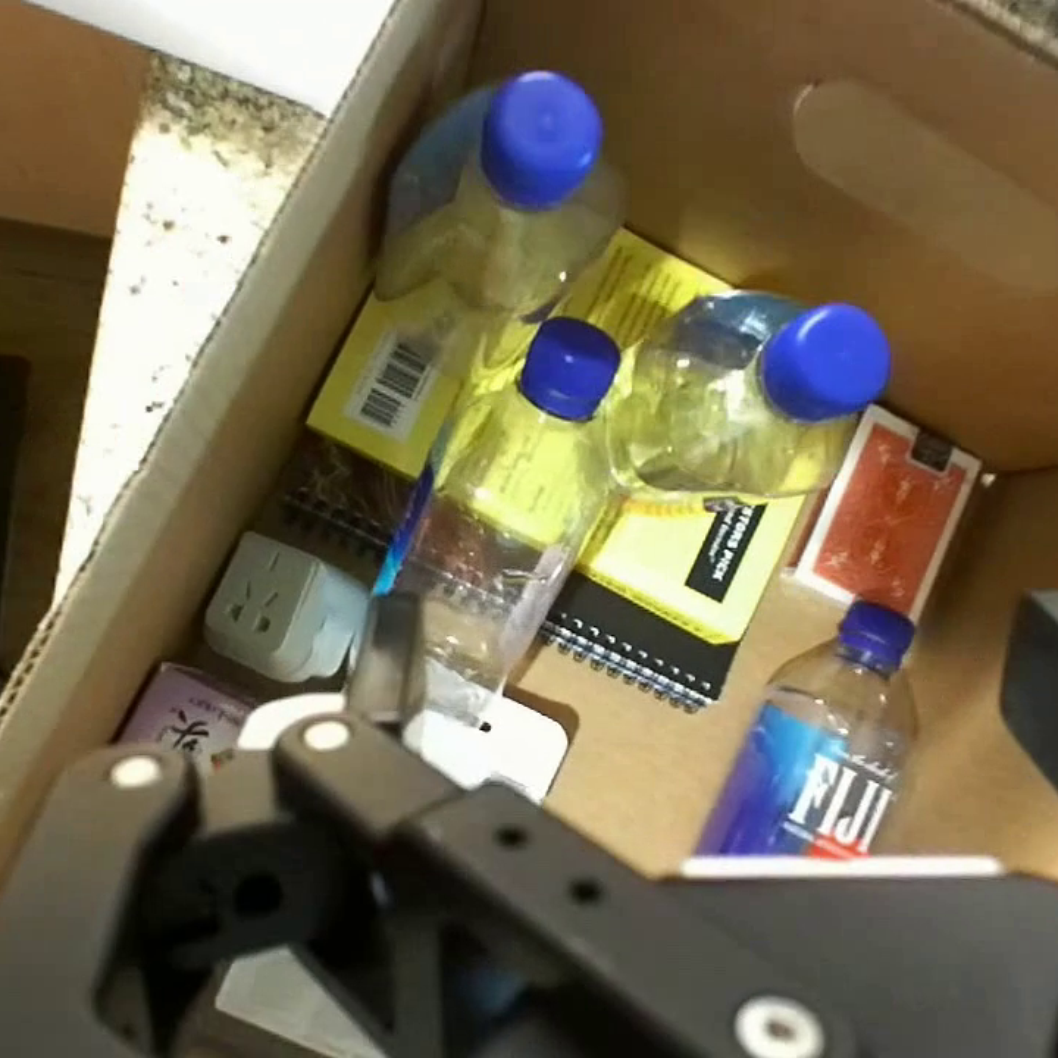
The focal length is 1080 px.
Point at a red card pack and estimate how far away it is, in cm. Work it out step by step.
Pixel: (889, 516)
Opposite edges: (847, 601), (924, 431)
Apparent span = √((924 - 847)² + (601 - 431)²) = 187 px
Actual span ≈ 8.8 cm
Depth = focal length × actual span / apparent span = 1080 × 8.8 / 187 = 50.8 cm
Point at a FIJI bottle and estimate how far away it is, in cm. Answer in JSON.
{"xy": [816, 750], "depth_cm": 45.7}
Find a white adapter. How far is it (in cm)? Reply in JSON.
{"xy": [279, 606], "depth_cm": 42.4}
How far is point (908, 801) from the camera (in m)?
0.462
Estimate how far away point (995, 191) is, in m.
0.308
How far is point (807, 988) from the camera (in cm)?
7.3
